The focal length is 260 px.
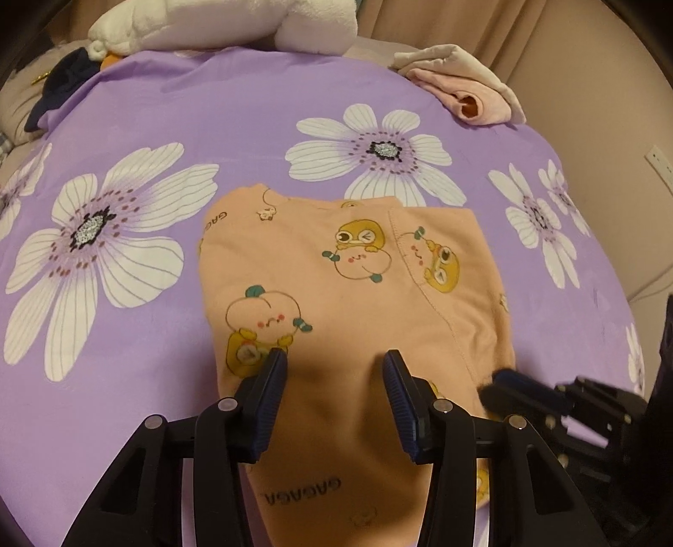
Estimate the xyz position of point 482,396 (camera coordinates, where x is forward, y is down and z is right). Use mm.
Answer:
(125, 72, 88)

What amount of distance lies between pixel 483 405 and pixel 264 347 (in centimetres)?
12.9

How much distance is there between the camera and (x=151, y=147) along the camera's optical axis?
0.224 meters

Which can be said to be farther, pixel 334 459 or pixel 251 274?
pixel 251 274

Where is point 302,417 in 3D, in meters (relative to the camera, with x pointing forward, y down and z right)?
(0.102, 0.063, -0.015)

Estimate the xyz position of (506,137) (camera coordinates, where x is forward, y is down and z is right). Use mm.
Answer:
(431, -308, 372)

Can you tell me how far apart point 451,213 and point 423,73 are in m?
0.448

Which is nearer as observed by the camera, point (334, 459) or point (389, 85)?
point (334, 459)

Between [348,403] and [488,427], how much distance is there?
2.49 inches

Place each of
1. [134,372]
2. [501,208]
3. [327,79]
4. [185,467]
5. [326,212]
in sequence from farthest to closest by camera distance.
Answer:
[327,79] → [501,208] → [326,212] → [134,372] → [185,467]

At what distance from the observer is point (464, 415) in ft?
0.221

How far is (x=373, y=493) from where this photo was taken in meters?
0.085

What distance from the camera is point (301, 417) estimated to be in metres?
0.102

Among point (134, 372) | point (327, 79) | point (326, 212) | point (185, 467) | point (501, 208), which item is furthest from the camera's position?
point (327, 79)

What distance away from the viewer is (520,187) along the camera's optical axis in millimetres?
365

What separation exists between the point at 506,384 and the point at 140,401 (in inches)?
8.54

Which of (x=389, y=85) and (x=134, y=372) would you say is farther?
(x=389, y=85)

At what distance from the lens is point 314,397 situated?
108mm

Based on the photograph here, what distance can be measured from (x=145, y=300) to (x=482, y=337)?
21.9cm

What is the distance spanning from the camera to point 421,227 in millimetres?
173

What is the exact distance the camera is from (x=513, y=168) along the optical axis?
0.392 meters

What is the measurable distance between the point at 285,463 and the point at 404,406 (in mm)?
58

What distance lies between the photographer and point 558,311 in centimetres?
22.6
